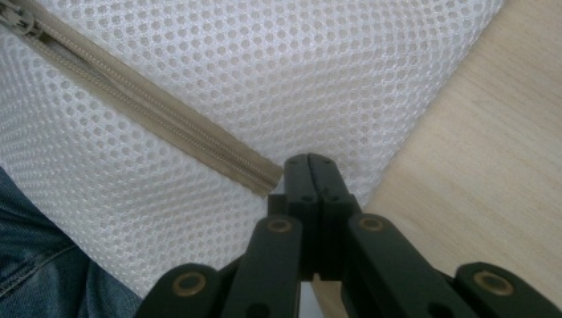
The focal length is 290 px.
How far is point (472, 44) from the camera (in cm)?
10.4
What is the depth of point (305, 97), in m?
0.110
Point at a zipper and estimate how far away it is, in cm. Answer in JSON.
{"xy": [139, 98], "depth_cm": 10.8}
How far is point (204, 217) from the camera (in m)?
0.118
